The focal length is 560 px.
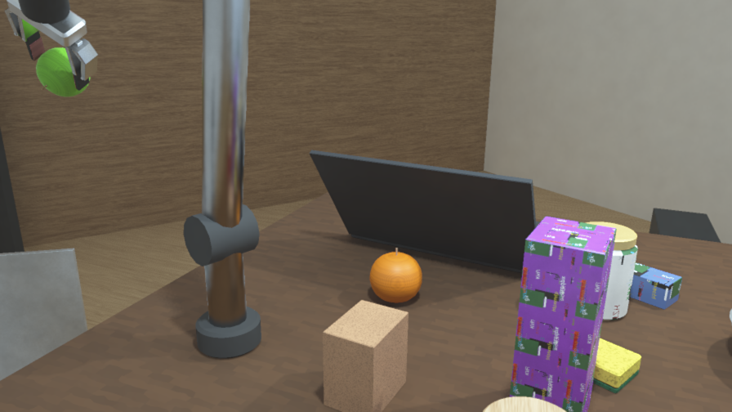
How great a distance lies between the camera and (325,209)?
4.017ft

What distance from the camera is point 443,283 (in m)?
0.878

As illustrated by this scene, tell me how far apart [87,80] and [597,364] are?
2.773ft

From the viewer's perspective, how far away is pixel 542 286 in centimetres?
51.0

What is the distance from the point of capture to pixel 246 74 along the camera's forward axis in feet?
1.918

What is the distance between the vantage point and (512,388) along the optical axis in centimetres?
55.4

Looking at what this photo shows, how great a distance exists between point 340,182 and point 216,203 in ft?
1.108

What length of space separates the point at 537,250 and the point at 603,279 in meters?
0.062

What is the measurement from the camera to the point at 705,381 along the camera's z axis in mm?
639

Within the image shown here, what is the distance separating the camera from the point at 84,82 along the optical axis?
2.911ft

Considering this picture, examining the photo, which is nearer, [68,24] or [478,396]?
[478,396]

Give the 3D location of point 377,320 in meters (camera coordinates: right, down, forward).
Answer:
(0.013, 0.121, 0.589)

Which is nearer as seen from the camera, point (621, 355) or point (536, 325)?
point (536, 325)

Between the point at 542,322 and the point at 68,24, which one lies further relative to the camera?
the point at 68,24

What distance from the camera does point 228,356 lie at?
67.1 cm

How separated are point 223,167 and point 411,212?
38.8 cm

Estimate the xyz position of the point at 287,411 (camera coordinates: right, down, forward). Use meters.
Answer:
(-0.082, 0.215, 0.583)
